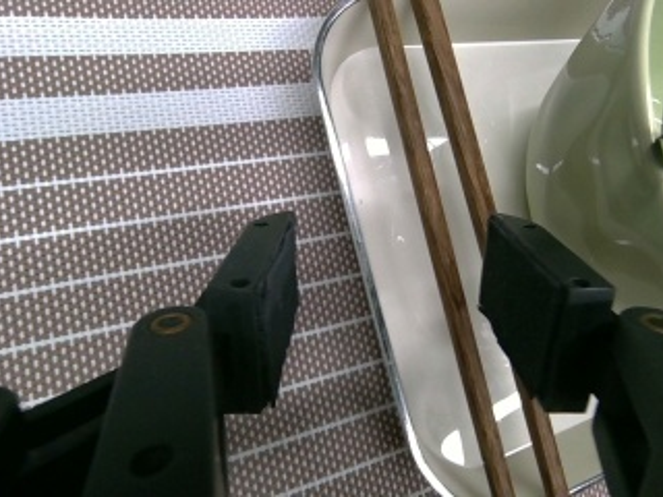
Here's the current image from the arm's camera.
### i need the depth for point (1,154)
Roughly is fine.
112 mm

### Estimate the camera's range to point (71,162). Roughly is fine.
116 mm

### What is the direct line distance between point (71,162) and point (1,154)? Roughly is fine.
15 mm

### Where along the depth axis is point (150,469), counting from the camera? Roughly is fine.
51 mm

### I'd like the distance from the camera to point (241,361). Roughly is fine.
79 mm

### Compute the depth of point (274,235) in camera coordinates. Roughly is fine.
93 mm

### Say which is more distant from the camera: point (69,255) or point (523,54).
point (523,54)

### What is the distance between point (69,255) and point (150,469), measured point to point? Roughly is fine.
78 mm

